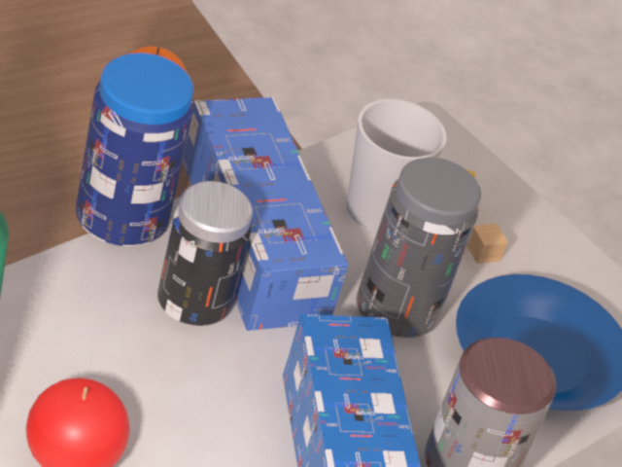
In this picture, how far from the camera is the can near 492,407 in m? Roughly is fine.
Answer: 1.3
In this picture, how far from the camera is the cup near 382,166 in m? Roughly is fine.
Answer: 1.5
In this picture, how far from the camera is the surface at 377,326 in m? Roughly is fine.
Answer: 1.4
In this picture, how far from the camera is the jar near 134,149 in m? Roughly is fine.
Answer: 1.4
